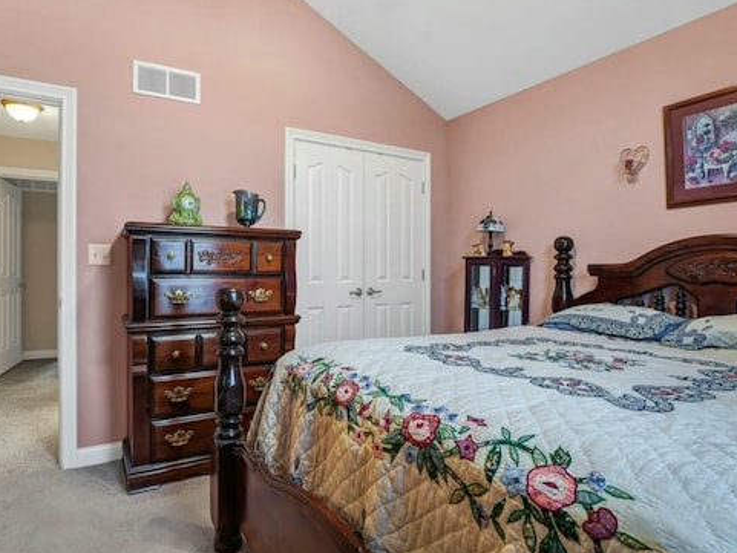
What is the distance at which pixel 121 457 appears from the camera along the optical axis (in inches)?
97.9

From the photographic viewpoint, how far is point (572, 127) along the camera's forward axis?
3034 mm

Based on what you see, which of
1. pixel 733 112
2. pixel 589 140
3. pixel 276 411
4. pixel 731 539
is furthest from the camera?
pixel 589 140

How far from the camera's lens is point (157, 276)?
2.20 meters

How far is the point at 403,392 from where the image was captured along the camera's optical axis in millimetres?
1115

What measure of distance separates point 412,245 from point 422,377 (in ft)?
8.59

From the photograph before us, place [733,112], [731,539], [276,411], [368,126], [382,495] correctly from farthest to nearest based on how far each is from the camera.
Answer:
[368,126]
[733,112]
[276,411]
[382,495]
[731,539]

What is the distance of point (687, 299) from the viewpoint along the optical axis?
8.08 feet

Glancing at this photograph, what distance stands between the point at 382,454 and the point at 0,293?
503 centimetres

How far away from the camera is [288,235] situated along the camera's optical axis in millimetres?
2564

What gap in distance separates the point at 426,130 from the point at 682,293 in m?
2.25

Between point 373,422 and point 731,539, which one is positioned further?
point 373,422

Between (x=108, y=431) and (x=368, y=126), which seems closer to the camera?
(x=108, y=431)

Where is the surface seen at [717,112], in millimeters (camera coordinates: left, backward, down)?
(-1773, -2393, -838)

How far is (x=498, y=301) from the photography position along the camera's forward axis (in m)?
3.28

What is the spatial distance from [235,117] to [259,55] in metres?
0.49

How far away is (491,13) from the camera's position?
2786 mm

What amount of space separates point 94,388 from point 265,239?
51.6 inches

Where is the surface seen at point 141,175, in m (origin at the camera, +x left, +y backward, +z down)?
(1.37, -2.56, -0.61)

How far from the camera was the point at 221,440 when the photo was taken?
1595 millimetres

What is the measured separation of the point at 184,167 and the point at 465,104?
7.53 feet

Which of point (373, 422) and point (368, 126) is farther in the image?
point (368, 126)

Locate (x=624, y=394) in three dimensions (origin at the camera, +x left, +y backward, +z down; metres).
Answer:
(-0.58, -1.06, 0.27)
